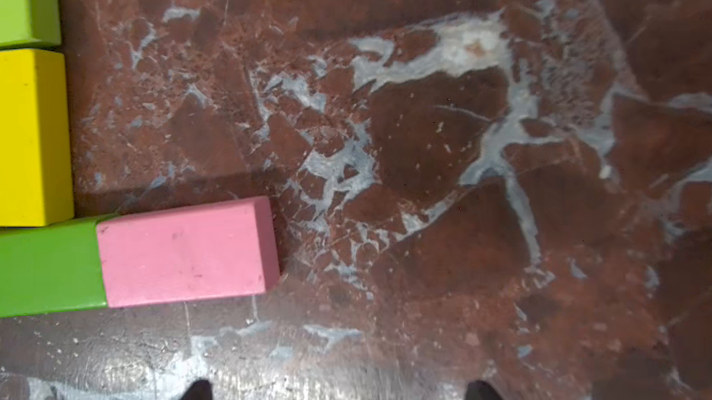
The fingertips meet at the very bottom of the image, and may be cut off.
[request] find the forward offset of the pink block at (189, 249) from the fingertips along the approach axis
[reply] About 58 millimeters
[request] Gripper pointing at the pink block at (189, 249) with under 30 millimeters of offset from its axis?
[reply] No
